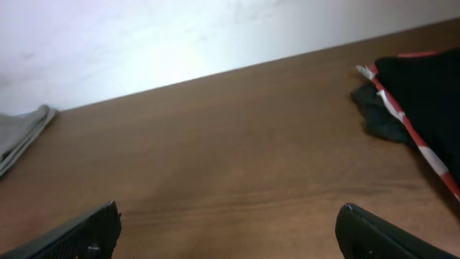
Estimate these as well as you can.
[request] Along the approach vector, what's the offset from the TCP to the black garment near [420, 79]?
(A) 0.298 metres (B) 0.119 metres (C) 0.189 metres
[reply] A
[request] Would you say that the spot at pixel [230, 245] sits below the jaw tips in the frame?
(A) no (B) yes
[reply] B
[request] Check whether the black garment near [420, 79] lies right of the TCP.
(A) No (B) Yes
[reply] B
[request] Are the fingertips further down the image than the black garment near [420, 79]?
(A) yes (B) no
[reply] A
